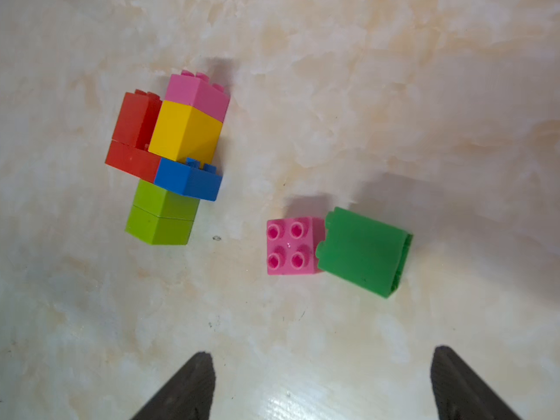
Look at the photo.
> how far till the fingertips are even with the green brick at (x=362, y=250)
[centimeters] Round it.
Ignoring sideways offset, the green brick at (x=362, y=250) is ahead of the fingertips along the gripper's pointing direction by 6 centimeters.
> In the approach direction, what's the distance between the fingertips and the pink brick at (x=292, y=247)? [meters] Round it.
In the gripper's forward direction, the gap from the tips to the pink brick at (x=292, y=247) measures 0.08 meters.
